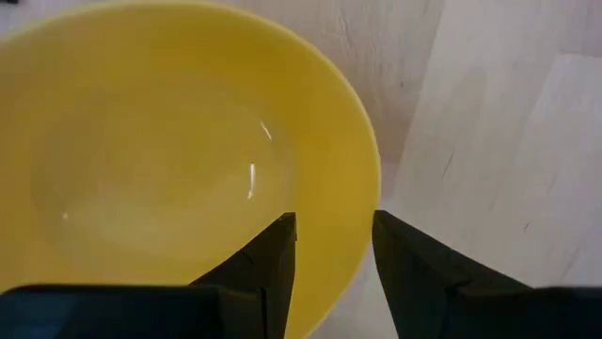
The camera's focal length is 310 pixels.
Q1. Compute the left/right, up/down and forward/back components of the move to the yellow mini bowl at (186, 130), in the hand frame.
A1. 62 millimeters to the left, 26 millimeters up and 35 millimeters forward, relative to the hand.

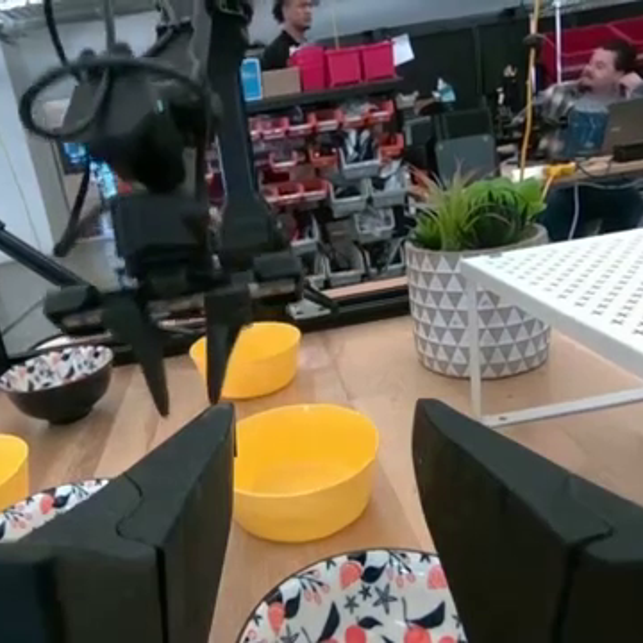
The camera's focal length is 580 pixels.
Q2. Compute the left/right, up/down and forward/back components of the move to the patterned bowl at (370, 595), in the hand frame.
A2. 38 millimeters to the right, 155 millimeters down and 110 millimeters forward, relative to the hand.

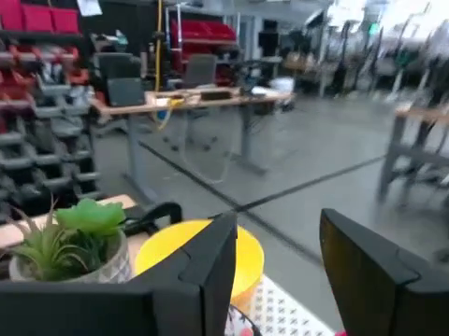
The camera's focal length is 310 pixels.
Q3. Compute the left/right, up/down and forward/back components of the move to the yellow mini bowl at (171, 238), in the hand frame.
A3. 92 millimeters to the left, 127 millimeters down and 182 millimeters forward, relative to the hand.

